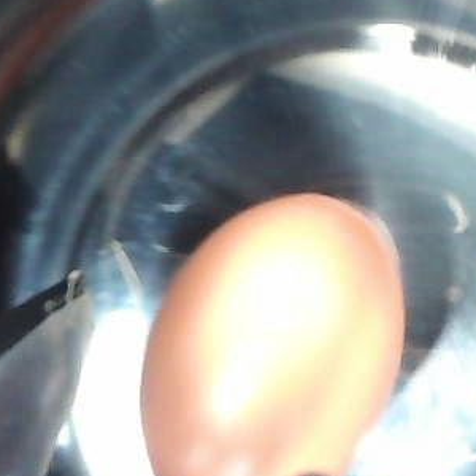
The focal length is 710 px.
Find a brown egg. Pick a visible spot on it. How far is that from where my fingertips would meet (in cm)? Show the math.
Where the fingertips would meet: at (300, 292), depth: about 13.4 cm
Brown egg: at (314, 340), depth: about 10.6 cm
Forward = object depth - fingertip depth = 10.6 - 13.4 = -2.8 cm
Right of the fingertips: about 0.2 cm
Down from the fingertips: about 0.2 cm
Distance = sqrt(forward^2 + right^2 + down^2) = sqrt((-2.8)^2 + 0.2^2 + 0.2^2) = 2.8 cm
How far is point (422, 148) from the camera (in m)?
0.17
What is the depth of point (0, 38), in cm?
12.7
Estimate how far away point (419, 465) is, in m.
0.17
